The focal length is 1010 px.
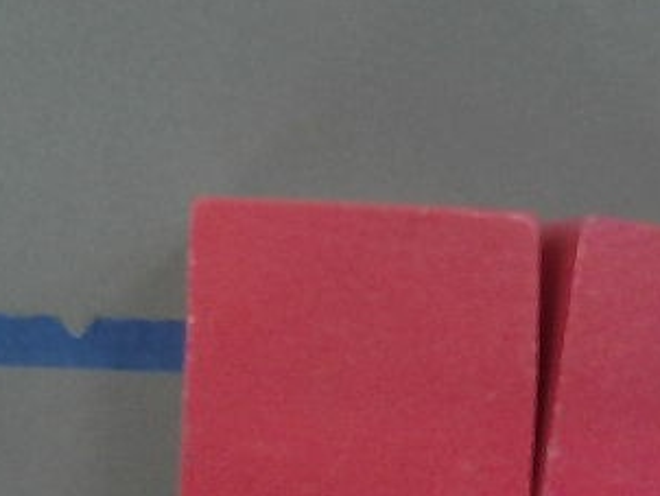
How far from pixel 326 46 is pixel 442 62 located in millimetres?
23

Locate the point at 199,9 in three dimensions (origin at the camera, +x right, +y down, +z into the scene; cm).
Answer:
(-2.5, -4.6, 19.6)

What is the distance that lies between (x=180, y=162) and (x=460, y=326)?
0.240 ft

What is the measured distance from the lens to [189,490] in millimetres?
145

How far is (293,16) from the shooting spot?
0.20m

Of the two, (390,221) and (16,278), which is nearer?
(390,221)

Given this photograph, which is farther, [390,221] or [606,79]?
[606,79]

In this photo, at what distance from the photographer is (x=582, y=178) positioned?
0.654ft

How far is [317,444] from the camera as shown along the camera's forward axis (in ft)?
0.48

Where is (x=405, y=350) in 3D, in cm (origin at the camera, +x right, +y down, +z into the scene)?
(1.1, 1.5, 14.7)

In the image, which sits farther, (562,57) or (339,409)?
(562,57)

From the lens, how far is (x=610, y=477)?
0.485 feet

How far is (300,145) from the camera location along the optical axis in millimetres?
197

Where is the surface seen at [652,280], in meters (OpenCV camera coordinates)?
(0.047, 0.005, 0.149)

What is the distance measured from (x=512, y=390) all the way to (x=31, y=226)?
0.10 m

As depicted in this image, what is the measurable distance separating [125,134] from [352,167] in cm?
4.4

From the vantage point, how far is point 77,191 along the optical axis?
194mm

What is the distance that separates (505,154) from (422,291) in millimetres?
61

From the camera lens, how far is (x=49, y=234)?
0.19m

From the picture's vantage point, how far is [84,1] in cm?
19.5
